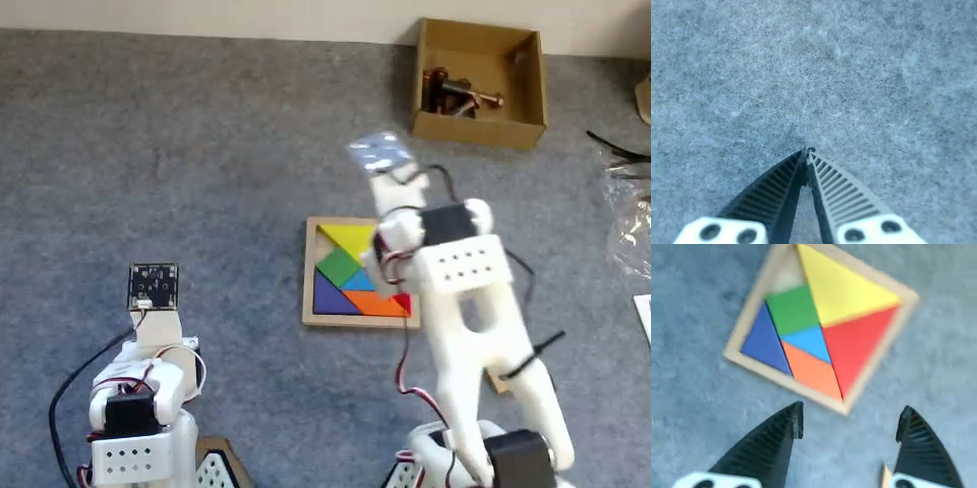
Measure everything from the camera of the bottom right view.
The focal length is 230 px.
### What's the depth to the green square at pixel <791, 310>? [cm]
18.4

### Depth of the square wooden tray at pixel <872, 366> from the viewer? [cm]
19.6

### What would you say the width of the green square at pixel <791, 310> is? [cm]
3.5

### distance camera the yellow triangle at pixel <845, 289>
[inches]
7.1

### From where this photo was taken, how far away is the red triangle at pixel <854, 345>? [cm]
19.1

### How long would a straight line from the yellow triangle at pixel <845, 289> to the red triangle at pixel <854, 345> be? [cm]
4.5

